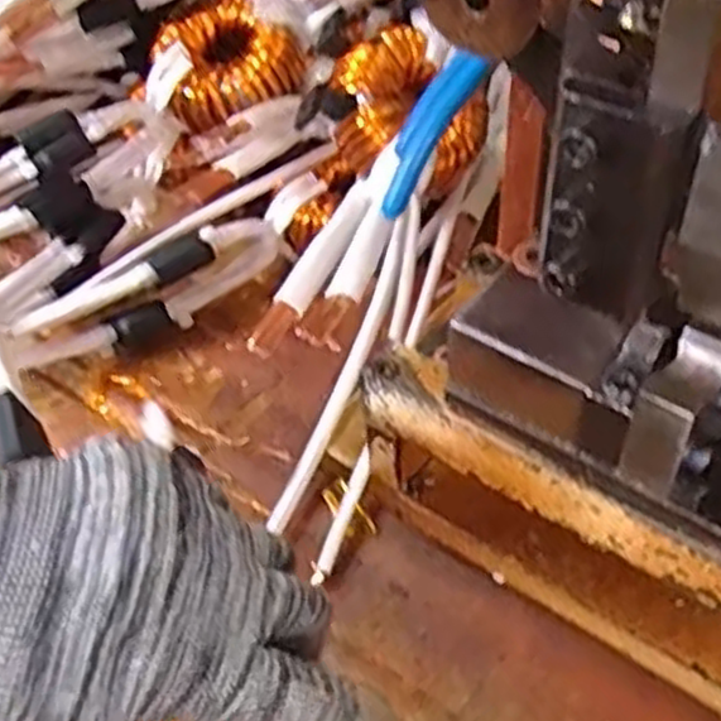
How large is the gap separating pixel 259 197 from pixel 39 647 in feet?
0.99

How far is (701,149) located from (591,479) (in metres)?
0.13

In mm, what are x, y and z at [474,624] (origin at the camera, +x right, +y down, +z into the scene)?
(44, 104, 358)

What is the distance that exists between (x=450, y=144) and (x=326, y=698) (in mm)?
293

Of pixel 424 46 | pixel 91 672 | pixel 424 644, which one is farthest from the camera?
pixel 424 46

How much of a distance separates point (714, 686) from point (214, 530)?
19.3 cm

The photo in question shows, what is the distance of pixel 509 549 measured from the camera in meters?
0.36

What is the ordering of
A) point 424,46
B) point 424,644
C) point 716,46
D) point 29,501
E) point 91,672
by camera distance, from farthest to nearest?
point 424,46
point 424,644
point 29,501
point 91,672
point 716,46

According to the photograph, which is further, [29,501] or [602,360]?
[602,360]

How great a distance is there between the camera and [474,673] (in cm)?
34.4

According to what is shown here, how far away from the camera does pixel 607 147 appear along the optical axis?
8.03 inches

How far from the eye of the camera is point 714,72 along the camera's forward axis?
18.5cm

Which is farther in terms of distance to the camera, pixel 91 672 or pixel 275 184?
pixel 275 184

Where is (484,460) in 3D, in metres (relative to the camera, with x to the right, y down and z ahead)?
(0.044, 0.035, 0.322)

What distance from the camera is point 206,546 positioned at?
9.61 inches

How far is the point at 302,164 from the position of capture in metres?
0.49

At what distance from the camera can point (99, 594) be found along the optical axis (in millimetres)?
228

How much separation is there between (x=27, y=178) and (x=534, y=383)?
289 mm

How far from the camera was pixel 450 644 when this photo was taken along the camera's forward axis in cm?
35.3

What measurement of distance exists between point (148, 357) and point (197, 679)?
0.26m

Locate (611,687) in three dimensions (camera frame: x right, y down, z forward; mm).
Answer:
(93, 122, 340)

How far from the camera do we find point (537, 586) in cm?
35.5

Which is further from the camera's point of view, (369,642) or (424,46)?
(424,46)
